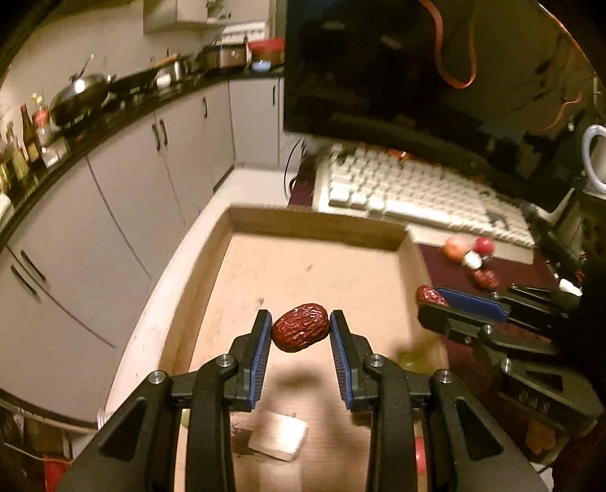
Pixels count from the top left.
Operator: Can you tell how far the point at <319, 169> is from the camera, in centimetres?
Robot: About 33.3 centimetres
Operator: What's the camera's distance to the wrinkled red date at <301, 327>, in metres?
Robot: About 0.111 metres
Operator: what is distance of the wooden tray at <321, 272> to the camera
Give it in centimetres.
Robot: About 23.5 centimetres
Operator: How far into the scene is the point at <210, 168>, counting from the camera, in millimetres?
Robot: About 1325 millimetres
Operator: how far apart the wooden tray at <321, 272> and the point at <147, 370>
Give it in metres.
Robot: About 0.943 metres
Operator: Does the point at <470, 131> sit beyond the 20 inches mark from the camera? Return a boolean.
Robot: False
